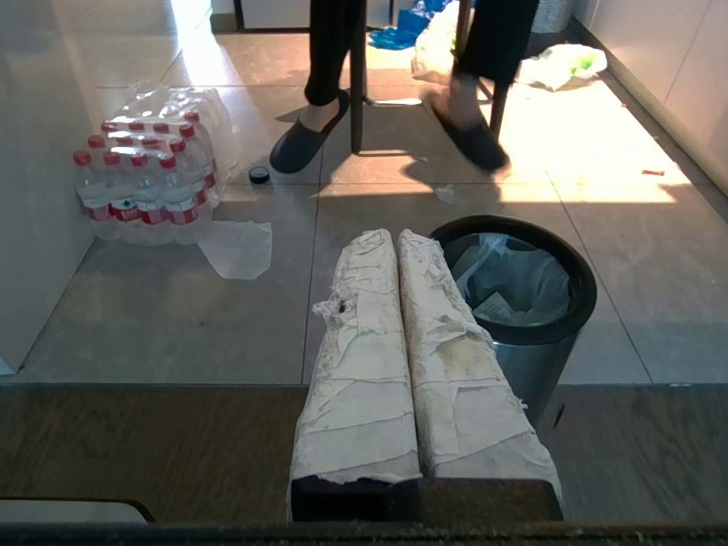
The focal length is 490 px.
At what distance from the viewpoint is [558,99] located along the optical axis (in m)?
1.663

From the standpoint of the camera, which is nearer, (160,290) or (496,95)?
(160,290)

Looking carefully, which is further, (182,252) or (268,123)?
(268,123)

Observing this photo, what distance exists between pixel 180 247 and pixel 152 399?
393 mm

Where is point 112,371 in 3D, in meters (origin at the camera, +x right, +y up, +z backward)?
(-0.456, -0.178, -0.874)

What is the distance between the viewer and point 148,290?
1016 mm

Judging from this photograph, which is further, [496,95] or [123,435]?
[496,95]

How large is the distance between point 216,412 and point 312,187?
66.4 cm

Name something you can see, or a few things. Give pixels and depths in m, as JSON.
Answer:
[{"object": "steel bin", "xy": [535, 356], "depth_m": 0.536}, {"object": "trash bag", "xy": [513, 281], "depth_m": 0.681}]

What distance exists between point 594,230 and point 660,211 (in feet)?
0.660

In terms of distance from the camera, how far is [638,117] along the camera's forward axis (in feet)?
5.185

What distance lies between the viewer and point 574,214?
122.0 cm

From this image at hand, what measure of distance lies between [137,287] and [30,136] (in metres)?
0.342

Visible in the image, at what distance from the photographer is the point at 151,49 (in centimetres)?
194.3

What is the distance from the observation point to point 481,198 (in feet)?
4.142

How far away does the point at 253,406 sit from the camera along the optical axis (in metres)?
0.828

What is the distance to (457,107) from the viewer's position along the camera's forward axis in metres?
1.280

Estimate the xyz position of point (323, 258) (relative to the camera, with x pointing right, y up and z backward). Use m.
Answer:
(-0.091, 0.030, -1.087)
